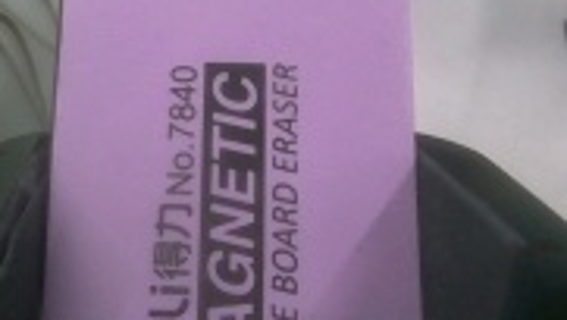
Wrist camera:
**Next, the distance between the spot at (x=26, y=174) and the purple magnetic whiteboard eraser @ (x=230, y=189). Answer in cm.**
2.6

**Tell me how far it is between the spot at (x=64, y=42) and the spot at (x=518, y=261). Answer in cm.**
6.0

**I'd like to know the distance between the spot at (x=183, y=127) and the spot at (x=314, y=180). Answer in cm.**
1.8

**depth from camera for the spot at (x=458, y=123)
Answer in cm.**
34.8

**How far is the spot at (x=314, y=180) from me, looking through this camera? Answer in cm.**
9.1

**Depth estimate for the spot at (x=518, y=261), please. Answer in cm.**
7.5

